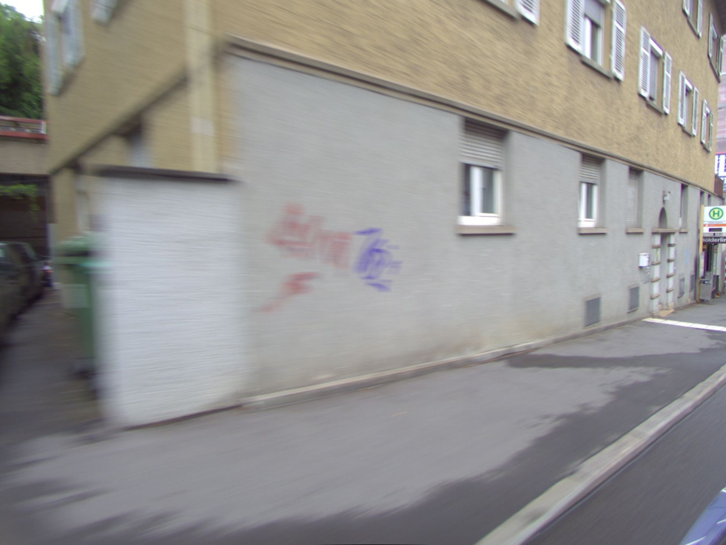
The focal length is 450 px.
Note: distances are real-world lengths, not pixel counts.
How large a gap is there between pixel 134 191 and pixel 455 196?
12.3ft

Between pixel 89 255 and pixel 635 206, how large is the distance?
11.5 meters

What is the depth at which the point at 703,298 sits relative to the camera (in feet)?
53.5

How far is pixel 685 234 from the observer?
46.7ft

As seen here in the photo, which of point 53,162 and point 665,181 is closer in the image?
point 53,162

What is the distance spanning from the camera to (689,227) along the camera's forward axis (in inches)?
563

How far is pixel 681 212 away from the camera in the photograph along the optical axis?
541 inches

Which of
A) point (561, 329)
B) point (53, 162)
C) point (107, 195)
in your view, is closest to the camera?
point (107, 195)

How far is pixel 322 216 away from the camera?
173 inches

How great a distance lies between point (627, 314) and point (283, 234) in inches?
365

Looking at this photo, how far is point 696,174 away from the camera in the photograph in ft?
49.8

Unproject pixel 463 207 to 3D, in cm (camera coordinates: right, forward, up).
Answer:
(153, 684, 96)

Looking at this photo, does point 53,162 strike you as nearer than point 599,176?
No

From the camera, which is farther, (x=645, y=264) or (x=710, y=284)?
(x=710, y=284)

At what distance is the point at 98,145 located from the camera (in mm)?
7432

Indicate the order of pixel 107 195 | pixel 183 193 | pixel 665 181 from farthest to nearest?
pixel 665 181, pixel 183 193, pixel 107 195

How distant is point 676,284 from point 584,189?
7332 mm

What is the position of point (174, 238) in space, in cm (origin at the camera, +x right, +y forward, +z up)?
(-148, 359, 26)

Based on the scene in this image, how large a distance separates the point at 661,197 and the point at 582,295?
5606 mm

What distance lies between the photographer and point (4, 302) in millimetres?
6163

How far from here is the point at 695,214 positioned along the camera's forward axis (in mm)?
15318

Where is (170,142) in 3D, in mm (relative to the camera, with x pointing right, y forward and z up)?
(-2118, 5001, 1377)

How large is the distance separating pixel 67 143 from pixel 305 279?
25.8ft
